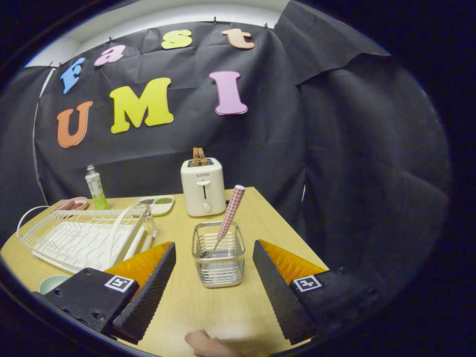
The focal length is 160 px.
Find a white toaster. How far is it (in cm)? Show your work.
Pixel: (202, 177)
Edges: (183, 189), (224, 184)
Size in the image = √((224 − 183)² + (189 − 184)²) = 41 px
Actual size ≈ 11.7 cm
Distance from the camera = focal length × actual size / size in the image = 160 × 11.7 / 41 = 45.7 cm
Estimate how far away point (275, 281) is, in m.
0.080
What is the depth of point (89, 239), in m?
0.308
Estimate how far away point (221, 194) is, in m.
0.463
